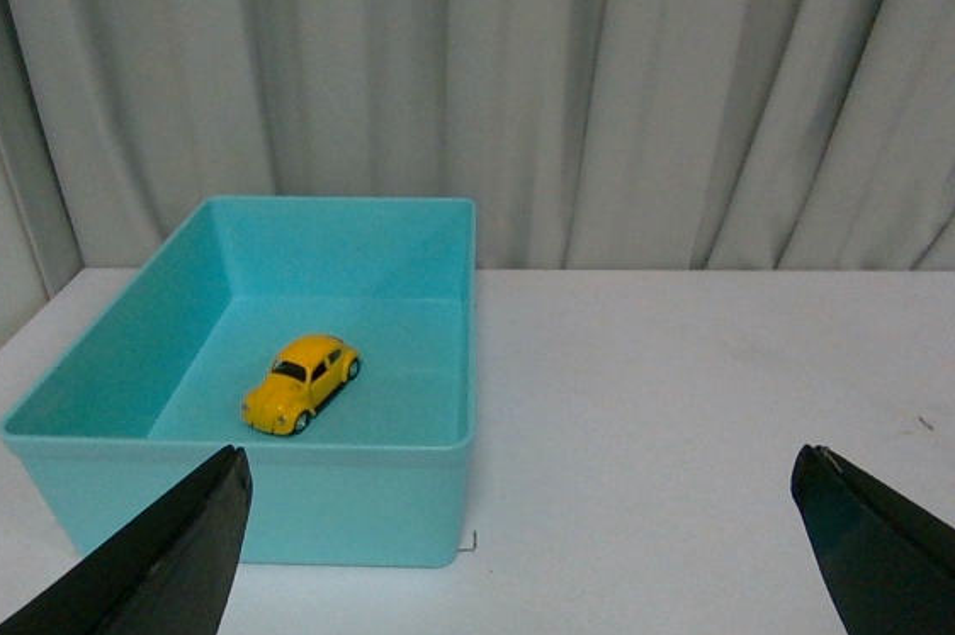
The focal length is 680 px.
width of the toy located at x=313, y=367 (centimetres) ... 4.7
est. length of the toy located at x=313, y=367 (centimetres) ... 8.7
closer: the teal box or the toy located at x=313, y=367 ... toy
